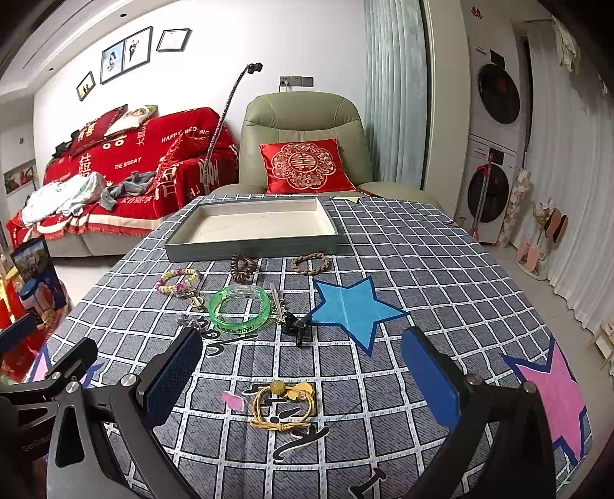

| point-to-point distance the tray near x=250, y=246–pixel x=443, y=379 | 0.331 meters |
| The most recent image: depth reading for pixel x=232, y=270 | 0.330 meters |
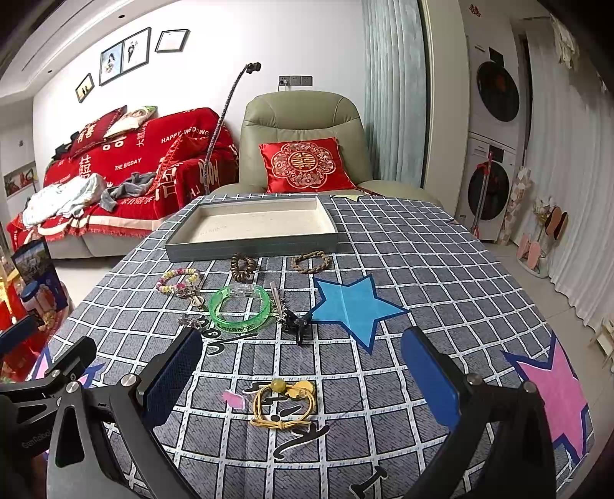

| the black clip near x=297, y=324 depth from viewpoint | 0.239 meters |
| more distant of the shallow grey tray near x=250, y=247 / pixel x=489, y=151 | Pixel x=489, y=151 |
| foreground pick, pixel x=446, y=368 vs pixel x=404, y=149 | Pixel x=446, y=368 |
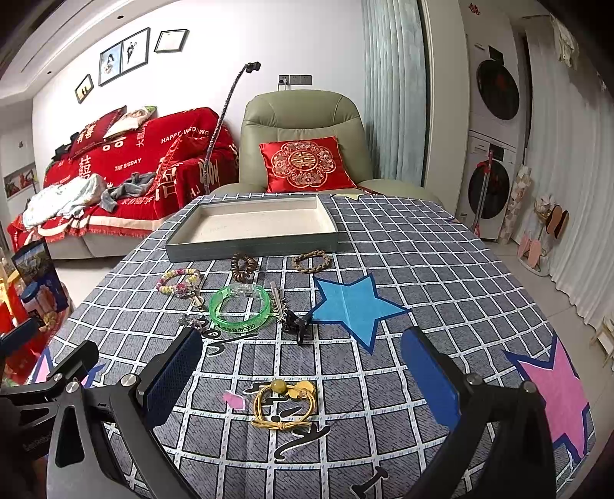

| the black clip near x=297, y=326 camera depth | 0.242 meters |
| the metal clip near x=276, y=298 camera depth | 0.282 meters |
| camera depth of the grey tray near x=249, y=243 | 0.361 meters |
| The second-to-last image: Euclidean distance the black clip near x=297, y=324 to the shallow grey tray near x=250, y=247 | 0.172 meters |
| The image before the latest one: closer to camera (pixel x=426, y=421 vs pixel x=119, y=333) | Pixel x=426, y=421 |
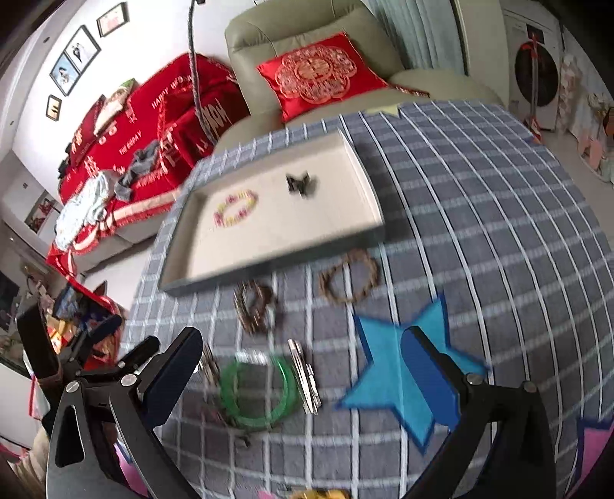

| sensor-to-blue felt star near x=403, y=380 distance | 0.159 meters |
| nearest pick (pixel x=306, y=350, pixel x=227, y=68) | Pixel x=306, y=350 |
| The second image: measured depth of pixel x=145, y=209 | 1.027 meters |
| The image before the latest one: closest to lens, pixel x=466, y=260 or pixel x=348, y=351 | Pixel x=348, y=351 |
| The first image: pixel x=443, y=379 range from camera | 0.065 meters |
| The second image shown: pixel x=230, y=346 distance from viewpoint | 0.228 meters |
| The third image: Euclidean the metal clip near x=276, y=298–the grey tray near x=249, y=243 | 0.118 meters |
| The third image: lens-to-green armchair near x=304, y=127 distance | 1.229 meters |
